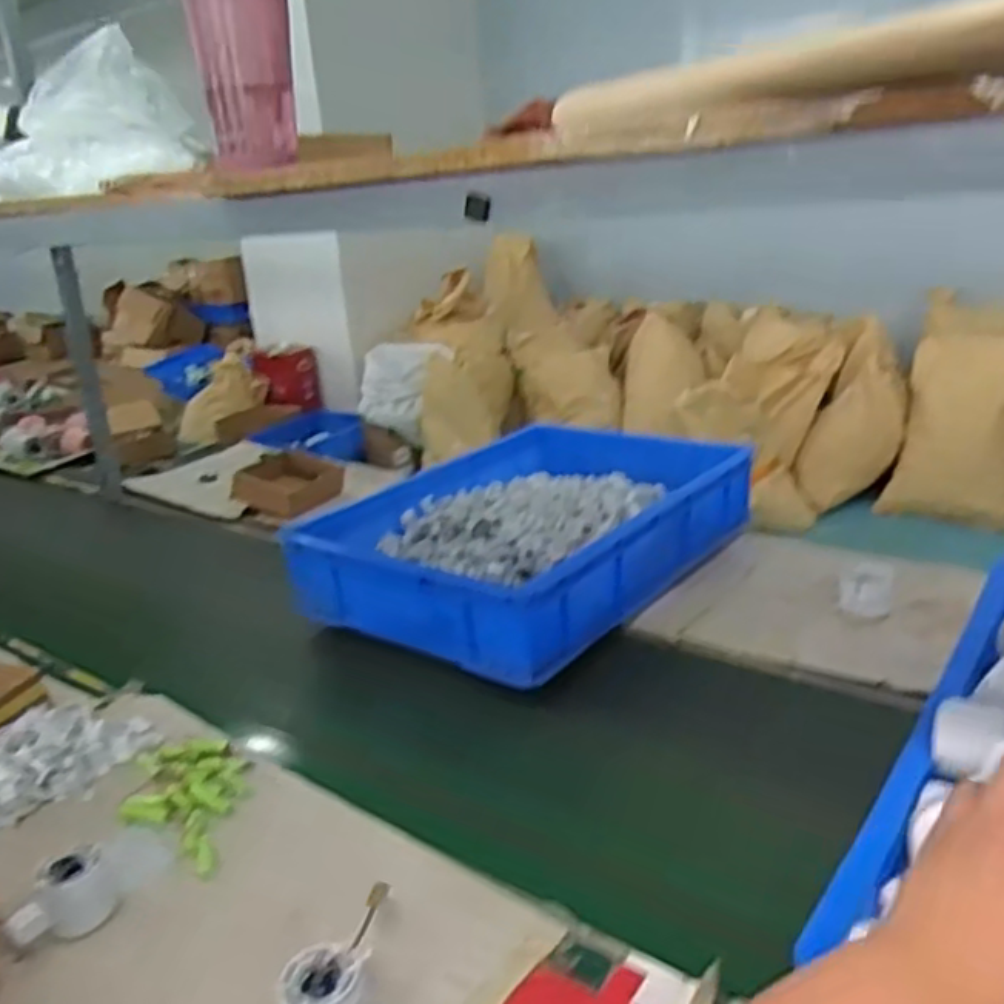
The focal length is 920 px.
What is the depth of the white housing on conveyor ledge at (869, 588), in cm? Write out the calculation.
Edge pixels: (838, 591), (893, 591)
Real size ≈ 6.7 cm
Apparent size = 893 - 838 = 55 px
Distance from the camera = focal length · real size / apparent size = 920 · 6.7 / 55 = 112.1 cm
